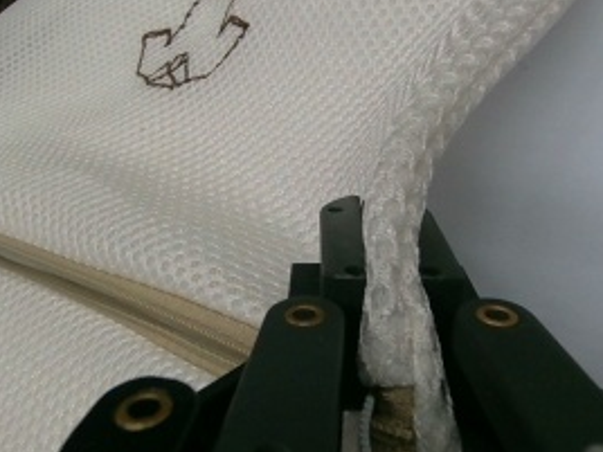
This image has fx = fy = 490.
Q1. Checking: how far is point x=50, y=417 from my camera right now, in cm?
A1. 12.2 cm.

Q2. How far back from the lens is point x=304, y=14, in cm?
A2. 16.6 cm.

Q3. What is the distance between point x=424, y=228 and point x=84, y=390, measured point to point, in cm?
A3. 9.0 cm.

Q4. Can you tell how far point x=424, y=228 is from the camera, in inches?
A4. 3.8 in.

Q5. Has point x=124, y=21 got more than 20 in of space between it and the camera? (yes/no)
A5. No.

